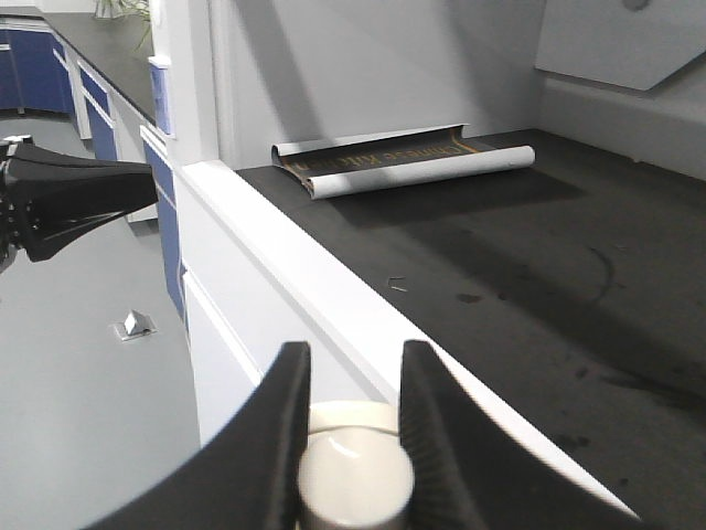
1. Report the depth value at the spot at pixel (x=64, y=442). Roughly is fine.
147 cm
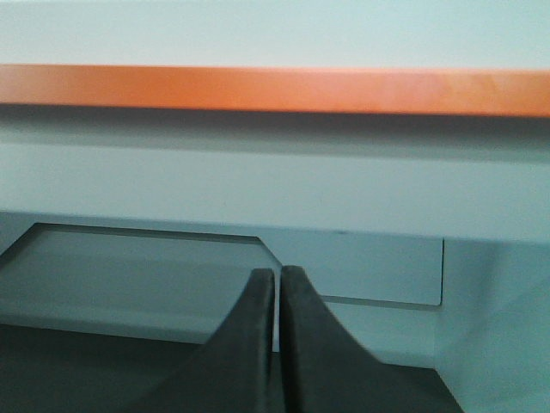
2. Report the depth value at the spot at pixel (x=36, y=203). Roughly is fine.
28 cm
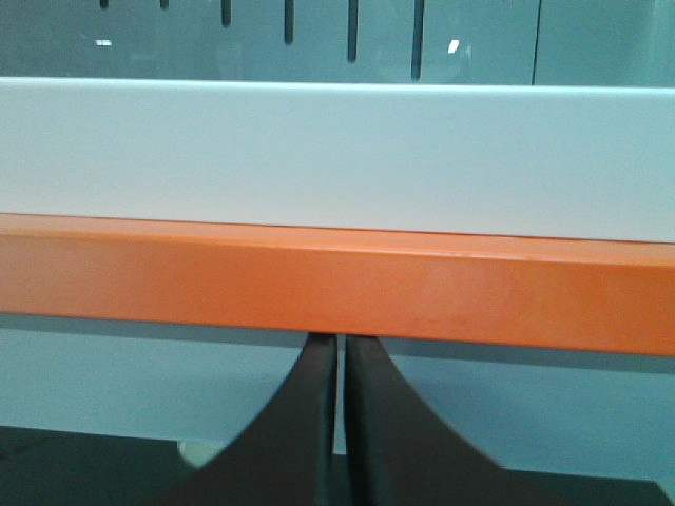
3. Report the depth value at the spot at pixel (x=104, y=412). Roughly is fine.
16 cm
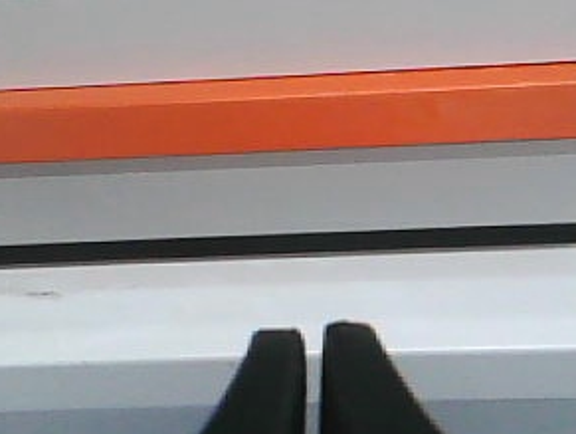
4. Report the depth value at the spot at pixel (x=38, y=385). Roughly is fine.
36 cm
